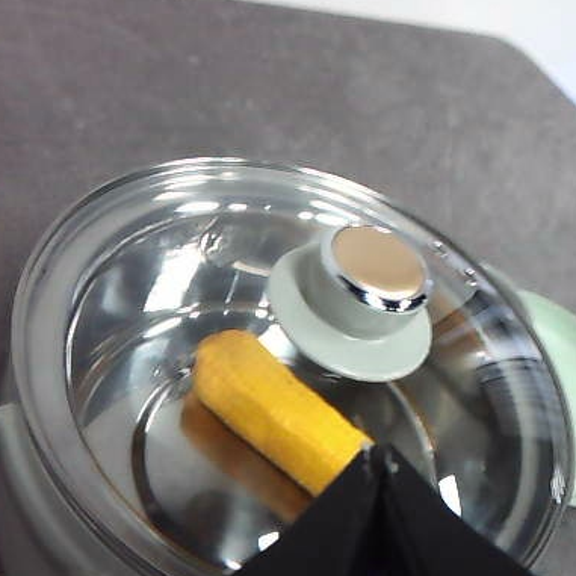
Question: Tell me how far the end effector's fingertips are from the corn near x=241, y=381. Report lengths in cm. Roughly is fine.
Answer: 20 cm.

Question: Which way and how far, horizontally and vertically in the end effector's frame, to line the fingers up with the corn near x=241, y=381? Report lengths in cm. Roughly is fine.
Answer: 6 cm to the left, 6 cm down.

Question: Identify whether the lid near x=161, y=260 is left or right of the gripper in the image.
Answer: Left.

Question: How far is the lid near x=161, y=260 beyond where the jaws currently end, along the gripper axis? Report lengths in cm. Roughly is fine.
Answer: 21 cm.

